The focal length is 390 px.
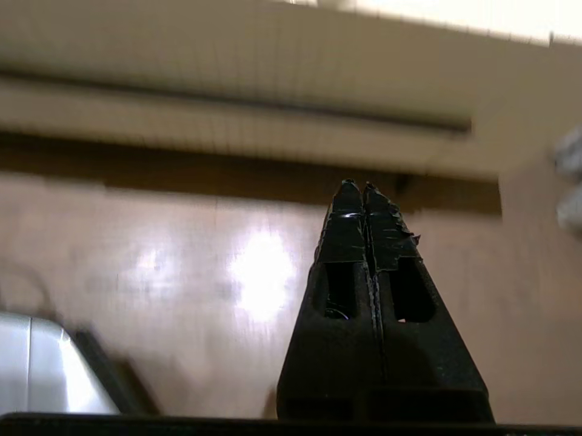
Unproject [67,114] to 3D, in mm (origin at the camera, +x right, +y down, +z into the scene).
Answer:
(-291, -136, 535)

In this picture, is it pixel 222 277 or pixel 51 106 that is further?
pixel 222 277

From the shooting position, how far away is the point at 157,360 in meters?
0.623

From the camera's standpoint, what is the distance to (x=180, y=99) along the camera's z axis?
1.552ft

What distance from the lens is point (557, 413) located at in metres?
0.622

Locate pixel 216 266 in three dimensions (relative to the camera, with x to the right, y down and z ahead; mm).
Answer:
(-125, 81, 680)

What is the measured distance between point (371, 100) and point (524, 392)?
0.560 metres

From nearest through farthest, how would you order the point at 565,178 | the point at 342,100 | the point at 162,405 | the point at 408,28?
the point at 408,28, the point at 342,100, the point at 162,405, the point at 565,178

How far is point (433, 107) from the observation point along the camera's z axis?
45.5 centimetres

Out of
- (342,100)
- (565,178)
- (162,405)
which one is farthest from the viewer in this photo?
(565,178)

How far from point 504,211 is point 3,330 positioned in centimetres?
79.1

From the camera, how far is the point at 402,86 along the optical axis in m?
0.423

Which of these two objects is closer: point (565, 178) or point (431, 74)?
point (431, 74)

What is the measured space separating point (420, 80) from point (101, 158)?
57.6 cm

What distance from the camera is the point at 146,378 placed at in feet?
2.010

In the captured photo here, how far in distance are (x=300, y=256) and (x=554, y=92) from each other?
0.447 meters

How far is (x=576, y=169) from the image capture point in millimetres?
749

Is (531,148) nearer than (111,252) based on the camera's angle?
Yes

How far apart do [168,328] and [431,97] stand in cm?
51.7

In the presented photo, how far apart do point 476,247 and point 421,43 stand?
47.5cm

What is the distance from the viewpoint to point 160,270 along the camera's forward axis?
67.2cm

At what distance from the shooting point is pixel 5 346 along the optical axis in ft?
1.296

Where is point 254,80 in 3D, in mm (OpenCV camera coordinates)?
(-40, -152, 437)
